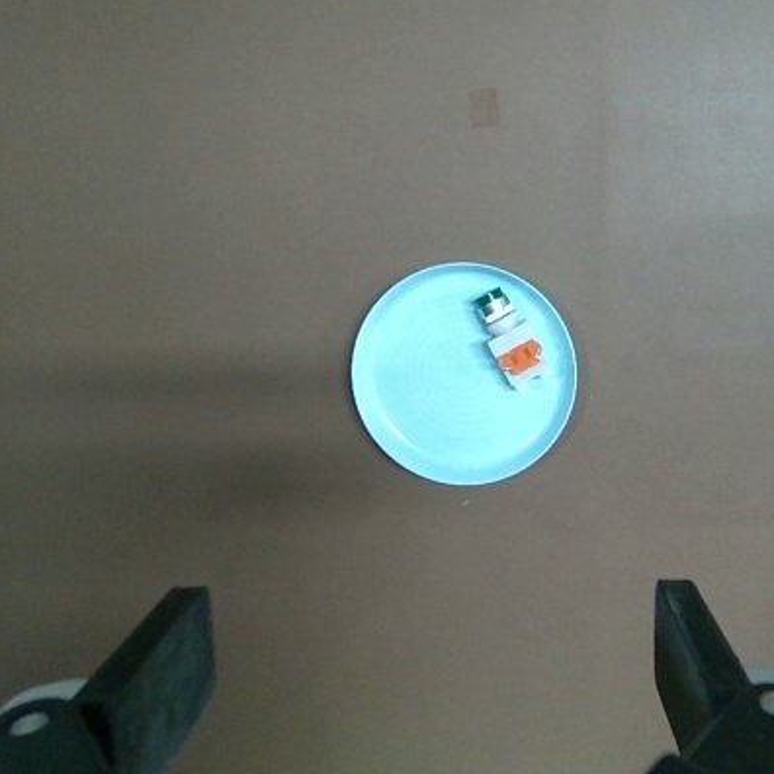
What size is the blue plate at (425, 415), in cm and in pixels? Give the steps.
Actual span: about 18.6 cm
Opposite edges: (350, 374), (577, 374)
Span in the image = 577 - 350 = 227 px
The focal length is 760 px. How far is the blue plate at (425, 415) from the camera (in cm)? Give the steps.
Depth = focal length * actual span / span in the image = 760 * 18.6 / 227 = 62.3 cm
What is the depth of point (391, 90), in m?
0.603
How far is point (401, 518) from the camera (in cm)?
64.7
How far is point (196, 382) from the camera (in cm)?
64.1
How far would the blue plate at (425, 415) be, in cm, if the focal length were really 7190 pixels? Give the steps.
Depth = focal length * actual span / span in the image = 7190 * 18.6 / 227 = 589.1 cm
